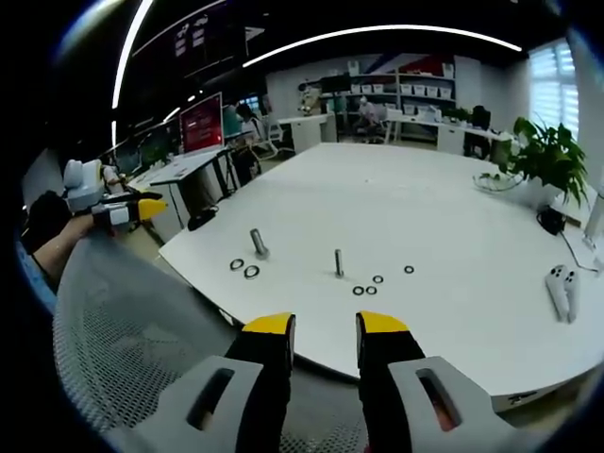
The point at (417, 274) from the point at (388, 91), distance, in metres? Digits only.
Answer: 5.729
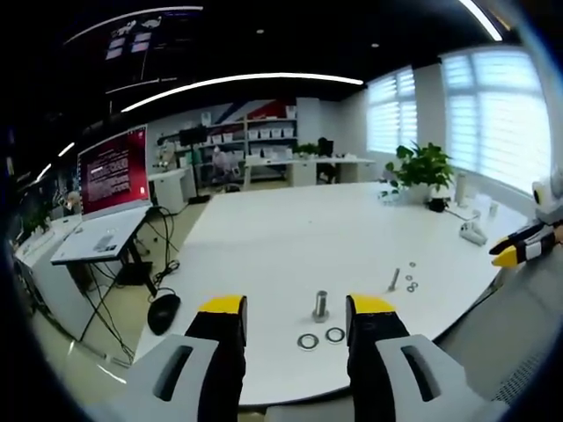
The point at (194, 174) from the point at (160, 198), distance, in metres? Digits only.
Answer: 0.996
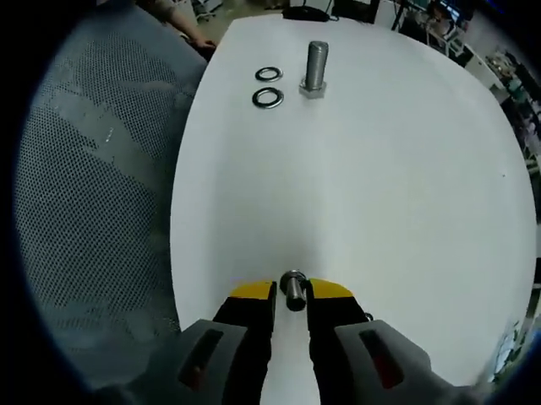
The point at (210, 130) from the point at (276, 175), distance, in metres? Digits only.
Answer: 0.095
